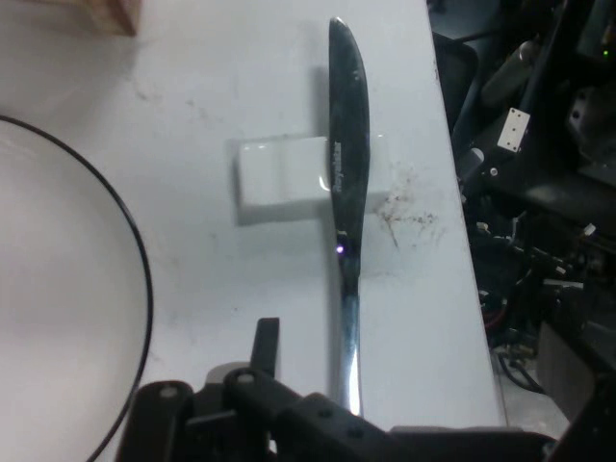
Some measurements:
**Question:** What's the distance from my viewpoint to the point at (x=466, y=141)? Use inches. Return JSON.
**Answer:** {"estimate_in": 27.6}

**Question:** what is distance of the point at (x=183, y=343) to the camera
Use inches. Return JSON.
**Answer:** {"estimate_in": 10.8}

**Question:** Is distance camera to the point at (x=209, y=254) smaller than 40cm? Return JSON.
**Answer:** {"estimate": true}

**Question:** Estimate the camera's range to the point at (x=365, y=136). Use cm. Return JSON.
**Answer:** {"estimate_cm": 26.9}

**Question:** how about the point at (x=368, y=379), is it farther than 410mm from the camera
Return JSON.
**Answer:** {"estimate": false}

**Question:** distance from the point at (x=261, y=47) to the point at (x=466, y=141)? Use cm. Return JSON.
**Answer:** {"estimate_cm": 45.9}

